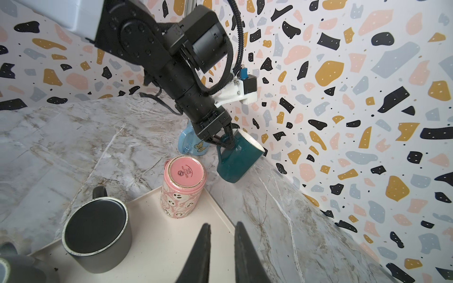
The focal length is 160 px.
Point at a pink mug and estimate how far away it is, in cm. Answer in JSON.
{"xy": [184, 172], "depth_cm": 32.4}
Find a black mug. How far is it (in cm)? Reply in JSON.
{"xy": [96, 236], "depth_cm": 23.1}
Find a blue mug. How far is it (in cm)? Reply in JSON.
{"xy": [191, 145], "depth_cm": 48.1}
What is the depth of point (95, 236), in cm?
23.0
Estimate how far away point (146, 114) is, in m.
0.584
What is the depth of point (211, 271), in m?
0.318
